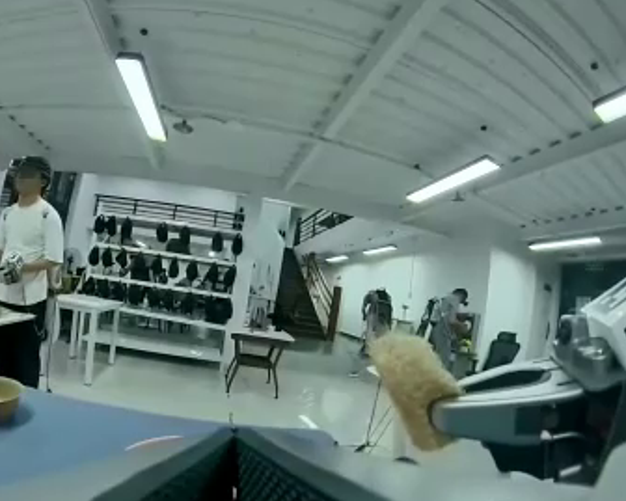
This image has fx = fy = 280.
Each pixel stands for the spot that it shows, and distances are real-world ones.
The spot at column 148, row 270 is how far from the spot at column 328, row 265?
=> Estimated: 3.32 metres.
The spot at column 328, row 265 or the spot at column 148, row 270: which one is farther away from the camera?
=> That's the spot at column 328, row 265.
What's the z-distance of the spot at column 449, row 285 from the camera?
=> The camera is 4.87 metres from the spot at column 449, row 285.
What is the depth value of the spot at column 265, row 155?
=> Close to 3.50 metres.
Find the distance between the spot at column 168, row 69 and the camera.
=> Maybe 2.01 metres.
